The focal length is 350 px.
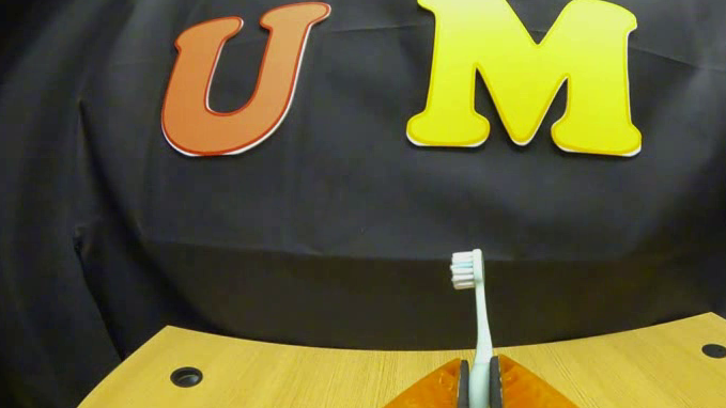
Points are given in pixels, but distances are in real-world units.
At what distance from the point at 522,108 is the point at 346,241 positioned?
31.0 centimetres

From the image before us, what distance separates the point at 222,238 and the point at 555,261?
1.593ft

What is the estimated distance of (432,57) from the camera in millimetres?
431

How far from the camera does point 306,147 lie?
0.458 metres

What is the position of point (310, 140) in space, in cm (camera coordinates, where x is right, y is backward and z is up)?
(-7.5, -45.7, 9.6)

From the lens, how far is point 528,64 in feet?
1.312

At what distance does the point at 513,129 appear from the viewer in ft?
1.359

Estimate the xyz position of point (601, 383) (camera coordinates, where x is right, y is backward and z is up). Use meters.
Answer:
(0.302, -0.319, -0.286)

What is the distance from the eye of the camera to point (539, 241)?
421 mm

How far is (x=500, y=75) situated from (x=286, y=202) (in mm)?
349

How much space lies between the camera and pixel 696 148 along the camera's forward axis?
35.2 centimetres

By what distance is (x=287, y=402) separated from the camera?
0.355 metres

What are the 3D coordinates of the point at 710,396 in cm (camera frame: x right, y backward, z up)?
(42.9, -19.9, -30.4)

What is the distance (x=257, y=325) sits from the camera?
49.2cm

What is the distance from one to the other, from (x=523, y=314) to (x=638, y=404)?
235 mm

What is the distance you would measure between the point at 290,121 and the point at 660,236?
0.605 meters

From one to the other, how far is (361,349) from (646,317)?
49.9 cm

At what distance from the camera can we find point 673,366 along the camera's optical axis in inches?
11.59
